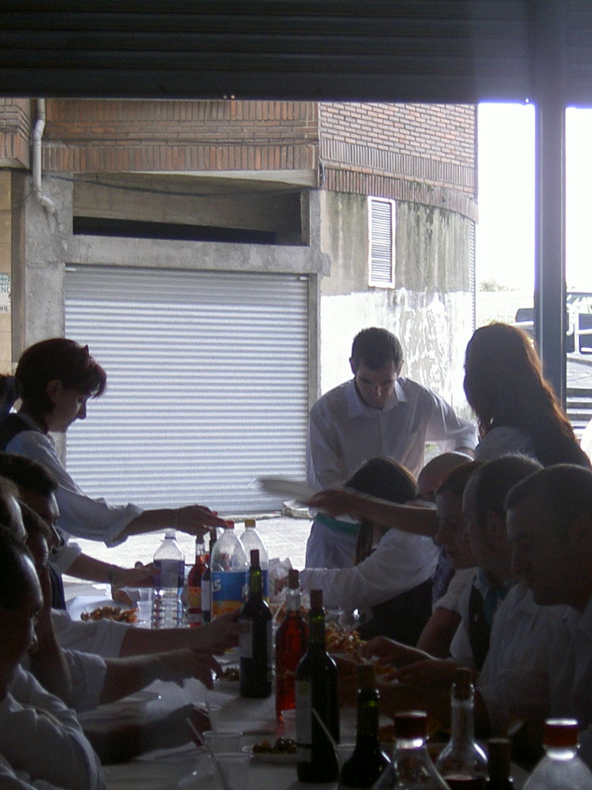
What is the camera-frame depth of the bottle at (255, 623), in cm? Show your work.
Opposite edges: (255, 549), (255, 698)
Real span across the view ~ 34.8 cm
Span in the image = 698 - 549 = 149 px
Focal length ~ 2010 px
Depth = focal length * real span / span in the image = 2010 * 34.8 / 149 = 469.4 cm
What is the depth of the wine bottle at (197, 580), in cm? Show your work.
Opposite edges: (199, 534), (193, 626)
Real span across the view ~ 27.3 cm
Span in the image = sqrt((199 - 193)**2 + (626 - 534)**2) = 92 px
Depth = focal length * real span / span in the image = 2010 * 27.3 / 92 = 596.4 cm
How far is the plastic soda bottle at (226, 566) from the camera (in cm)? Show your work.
Opposite edges: (228, 526), (228, 612)
Real span across the view ~ 25.2 cm
Span in the image = 612 - 526 = 86 px
Depth = focal length * real span / span in the image = 2010 * 25.2 / 86 = 589.0 cm
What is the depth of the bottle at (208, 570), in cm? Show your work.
Opposite edges: (210, 530), (205, 623)
Real span across the view ~ 28.0 cm
Span in the image = sqrt((210 - 205)**2 + (623 - 530)**2) = 93 px
Depth = focal length * real span / span in the image = 2010 * 28.0 / 93 = 605.2 cm
